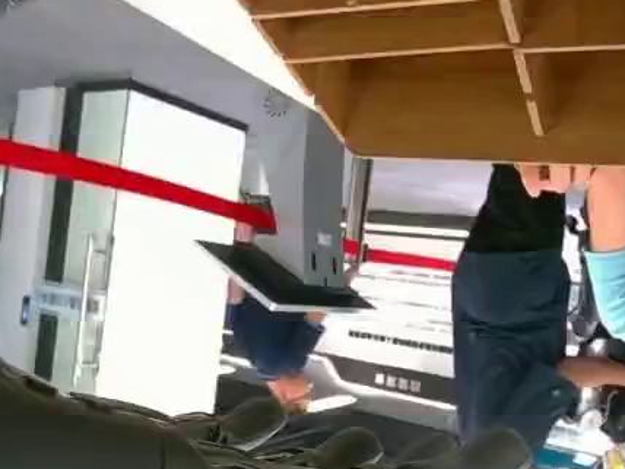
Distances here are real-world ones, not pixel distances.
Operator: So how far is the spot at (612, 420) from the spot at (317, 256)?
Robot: Approximately 1.04 m.
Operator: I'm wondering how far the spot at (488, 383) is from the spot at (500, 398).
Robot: Approximately 0.05 m.
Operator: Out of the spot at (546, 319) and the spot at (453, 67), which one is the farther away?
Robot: The spot at (546, 319).
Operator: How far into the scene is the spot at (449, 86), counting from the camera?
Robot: Approximately 0.30 m.
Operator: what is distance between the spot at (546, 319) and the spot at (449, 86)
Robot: Approximately 1.55 m.
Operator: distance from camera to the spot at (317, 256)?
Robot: Approximately 1.63 m.
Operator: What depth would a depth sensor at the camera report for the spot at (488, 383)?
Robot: Approximately 1.71 m.
